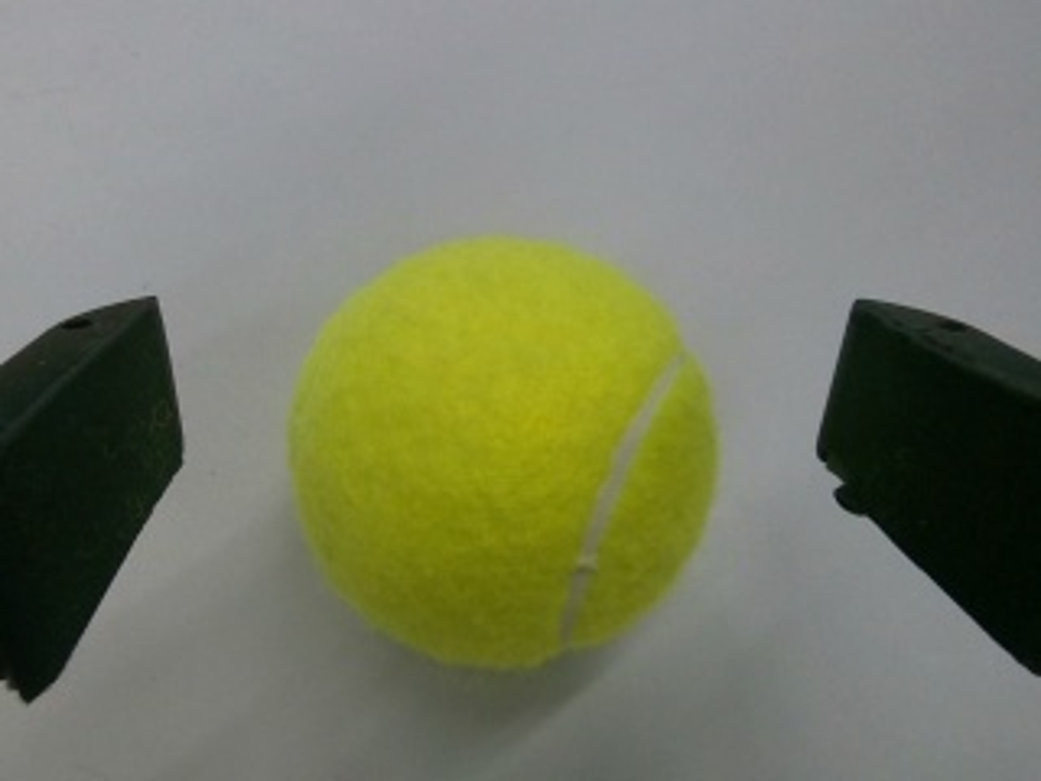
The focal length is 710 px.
the tennis ball est. width:
2 in.
